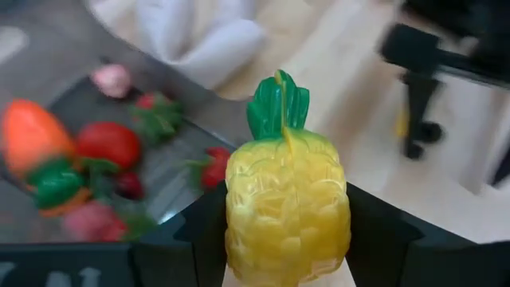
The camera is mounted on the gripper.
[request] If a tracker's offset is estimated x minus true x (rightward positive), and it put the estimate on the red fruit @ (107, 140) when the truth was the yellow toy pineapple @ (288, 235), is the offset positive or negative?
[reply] negative
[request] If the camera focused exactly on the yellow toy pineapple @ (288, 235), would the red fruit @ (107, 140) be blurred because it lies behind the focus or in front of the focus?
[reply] behind the focus
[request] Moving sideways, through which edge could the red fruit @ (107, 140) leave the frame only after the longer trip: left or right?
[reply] right
